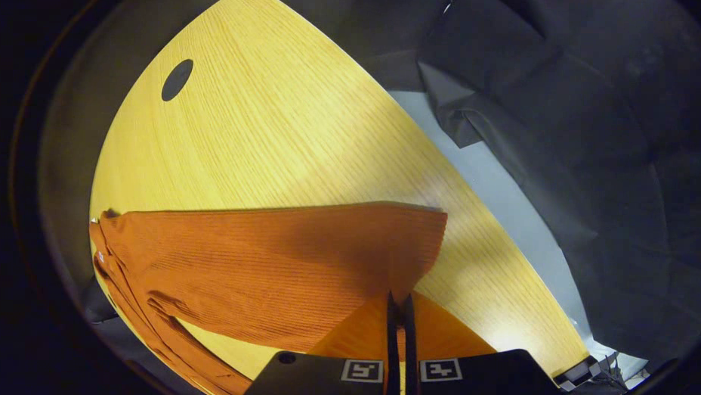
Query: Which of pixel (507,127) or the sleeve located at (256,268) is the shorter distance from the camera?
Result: the sleeve located at (256,268)
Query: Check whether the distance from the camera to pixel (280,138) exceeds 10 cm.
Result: yes
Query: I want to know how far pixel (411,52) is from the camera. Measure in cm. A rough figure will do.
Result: 61 cm
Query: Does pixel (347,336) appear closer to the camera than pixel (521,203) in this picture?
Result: yes
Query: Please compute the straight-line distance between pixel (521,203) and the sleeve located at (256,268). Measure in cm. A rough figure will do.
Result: 87 cm
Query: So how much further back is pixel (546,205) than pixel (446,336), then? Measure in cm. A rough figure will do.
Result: 50 cm
